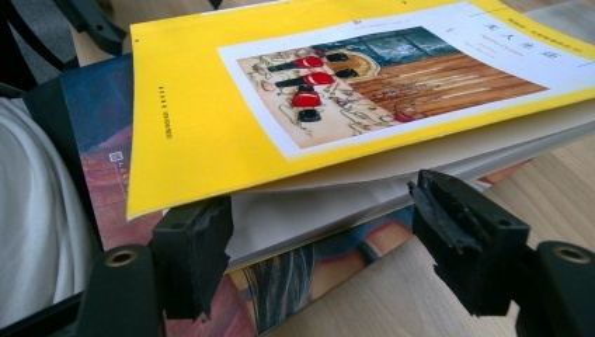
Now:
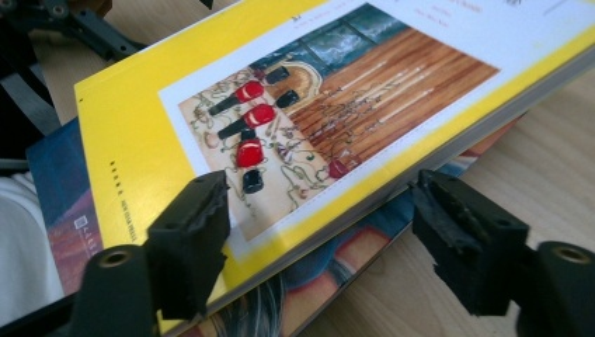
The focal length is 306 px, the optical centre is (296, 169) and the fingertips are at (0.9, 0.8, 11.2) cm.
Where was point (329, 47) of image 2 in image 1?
[387, 48]
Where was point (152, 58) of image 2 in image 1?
[213, 21]
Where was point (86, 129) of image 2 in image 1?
[138, 61]
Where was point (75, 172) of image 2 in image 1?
[113, 107]
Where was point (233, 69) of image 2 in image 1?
[294, 46]
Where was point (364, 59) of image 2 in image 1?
[419, 63]
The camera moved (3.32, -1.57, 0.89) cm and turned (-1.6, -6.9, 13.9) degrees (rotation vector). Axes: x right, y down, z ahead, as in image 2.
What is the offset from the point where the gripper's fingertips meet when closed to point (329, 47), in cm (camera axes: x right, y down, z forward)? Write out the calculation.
Match in image 1: (387, 48)
Lens distortion: small
Corrected for the turn = (387, 48) rotated by (1.6, 6.9, -13.9) degrees = (395, 9)
Parallax in x = 395 - 329 = 66 px
Pixels from centre = 395 - 296 = 99 px
Depth = (focal length * move right - pixels from centre * move ahead) / parallax = (306 * 3.32 - 99 * 0.89) / 66 = (1015.92 - 88.11) / 66 = 927.81 / 66 = 14.1 cm
Right of the camera = (x - centre x) * depth / focal length = (329 - 296) * 14.1 / 306 = 1.5 cm
Down from the camera = (y - centre y) * depth / focal length = (47 - 169) * 14.1 / 306 = -5.6 cm
From the fingertips = (right, down, depth) - fingertips = (1.5, -5.6, 14.1) - (0.9, 0.8, 11.2) = (0.6, -6.4, 2.9) cm
If I closed now, would that point be between the fingertips? no
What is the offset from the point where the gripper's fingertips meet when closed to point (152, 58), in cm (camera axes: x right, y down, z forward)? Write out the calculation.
Match in image 1: (213, 21)
Lens distortion: small
Corrected for the turn = (213, 21) rotated by (1.6, 6.9, -13.9) degrees = (217, 35)
Parallax in x = 217 - 152 = 65 px
Pixels from centre = 217 - 296 = -79 px
Depth = (focal length * move right - pixels from centre * move ahead) / parallax = (306 * 3.32 - (-79) * 0.89) / 65 = (1015.92 - (-70.31)) / 65 = 1086.23 / 65 = 16.7 cm
Right of the camera = (x - centre x) * depth / focal length = (152 - 296) * 16.7 / 306 = -7.9 cm
Down from the camera = (y - centre y) * depth / focal length = (58 - 169) * 16.7 / 306 = -6.1 cm
From the fingertips = (right, down, depth) - fingertips = (-7.9, -6.1, 16.7) - (0.9, 0.8, 11.2) = (-8.8, -6.9, 5.5) cm
If I closed now, would that point be between the fingertips? no
